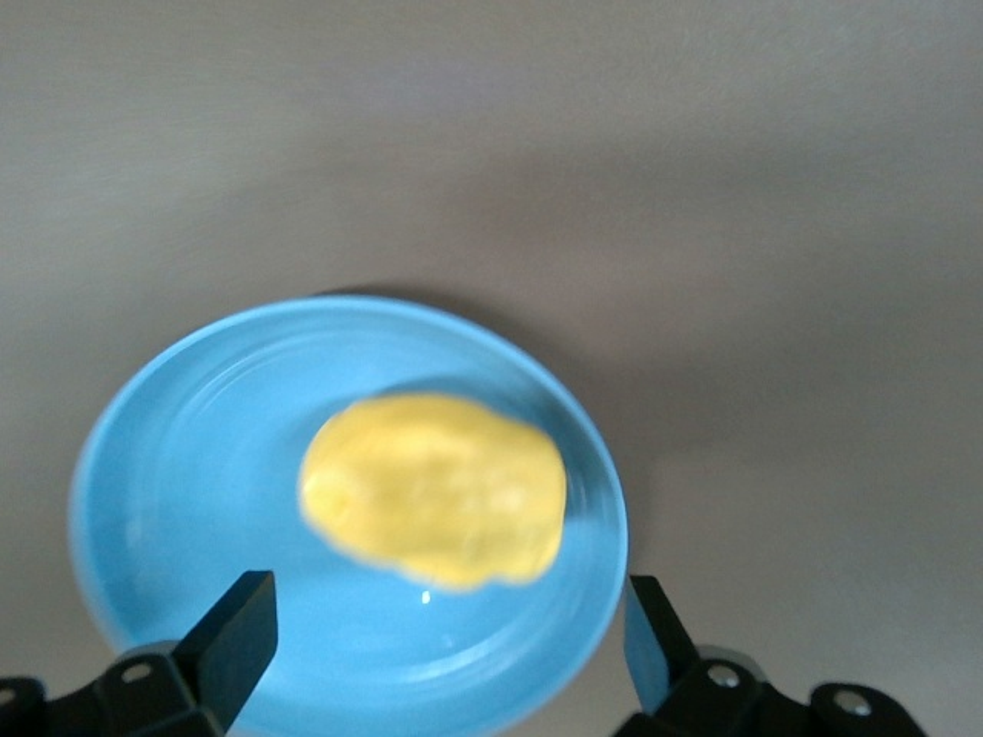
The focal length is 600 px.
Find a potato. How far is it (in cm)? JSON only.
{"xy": [433, 489], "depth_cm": 18.3}
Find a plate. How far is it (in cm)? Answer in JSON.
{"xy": [168, 476], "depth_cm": 22.0}
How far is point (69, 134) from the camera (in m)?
0.20
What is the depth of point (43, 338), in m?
0.22
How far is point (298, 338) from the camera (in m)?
0.20
